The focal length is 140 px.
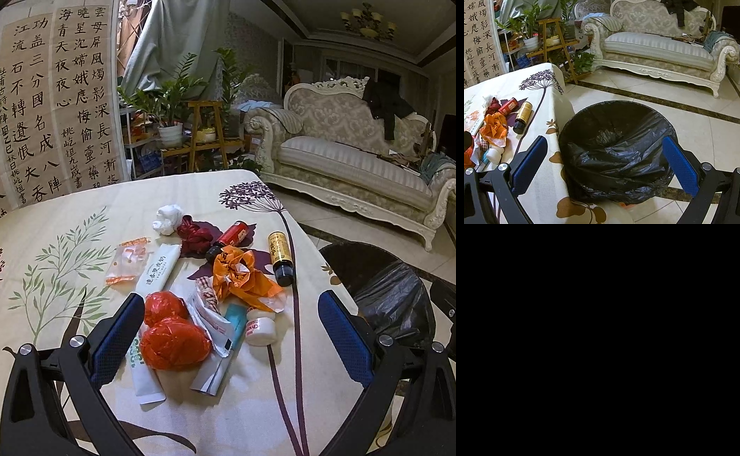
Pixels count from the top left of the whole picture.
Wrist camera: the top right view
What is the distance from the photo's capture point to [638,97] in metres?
1.345

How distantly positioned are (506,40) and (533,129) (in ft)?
4.394

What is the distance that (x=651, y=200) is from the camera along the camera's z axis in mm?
642

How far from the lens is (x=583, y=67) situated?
1.485 m

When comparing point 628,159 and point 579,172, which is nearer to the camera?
point 579,172

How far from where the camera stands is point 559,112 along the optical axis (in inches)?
12.36

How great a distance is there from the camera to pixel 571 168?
289 millimetres

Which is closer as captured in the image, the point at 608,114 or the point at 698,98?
the point at 608,114

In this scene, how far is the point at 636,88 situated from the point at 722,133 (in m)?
1.012

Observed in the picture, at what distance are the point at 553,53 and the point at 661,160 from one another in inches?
55.62

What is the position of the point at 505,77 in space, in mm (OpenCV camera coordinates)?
(-373, -122, 433)

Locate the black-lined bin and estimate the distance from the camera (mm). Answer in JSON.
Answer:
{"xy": [616, 149], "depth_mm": 373}

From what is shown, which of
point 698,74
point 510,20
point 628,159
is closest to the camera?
point 628,159

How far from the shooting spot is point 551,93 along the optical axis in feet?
1.066

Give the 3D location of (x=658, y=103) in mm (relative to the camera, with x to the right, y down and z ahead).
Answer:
(528, -69, 1251)

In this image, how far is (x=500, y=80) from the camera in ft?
1.367

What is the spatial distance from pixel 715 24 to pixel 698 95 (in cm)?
114.1

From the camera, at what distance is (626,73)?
1.705 meters
